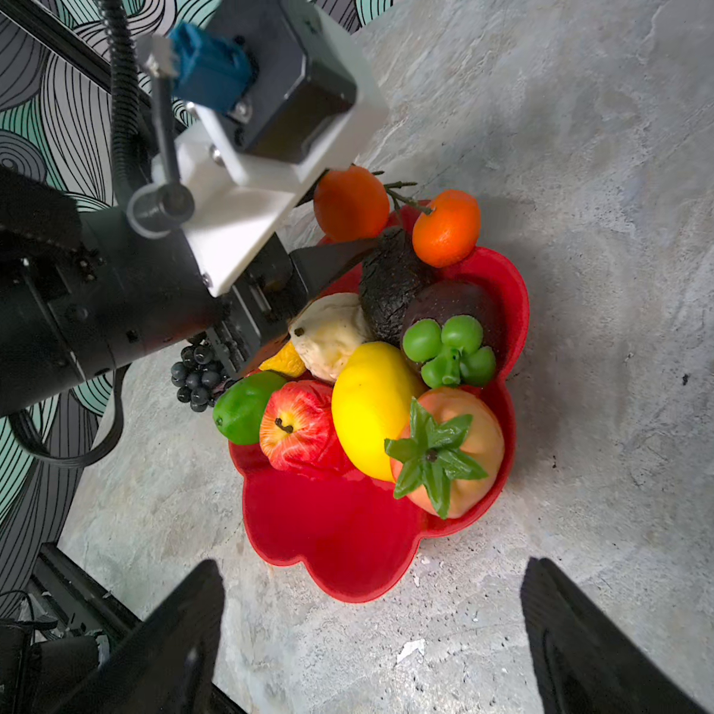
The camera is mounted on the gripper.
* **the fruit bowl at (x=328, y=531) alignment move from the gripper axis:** left: 0.027 m, down: 0.138 m
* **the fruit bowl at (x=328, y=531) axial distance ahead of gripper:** 0.133 m
